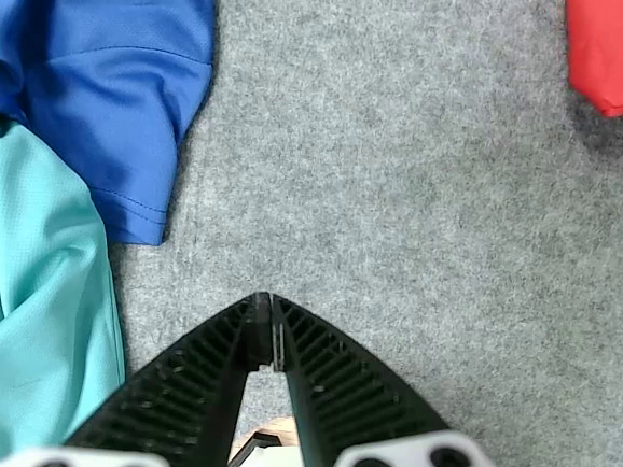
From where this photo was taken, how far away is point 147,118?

24.2 centimeters.

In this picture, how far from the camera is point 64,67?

23.8 centimeters.

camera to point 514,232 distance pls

26.3 centimeters.

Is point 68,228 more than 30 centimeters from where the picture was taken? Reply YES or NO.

NO.

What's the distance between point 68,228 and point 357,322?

15.1 centimeters.

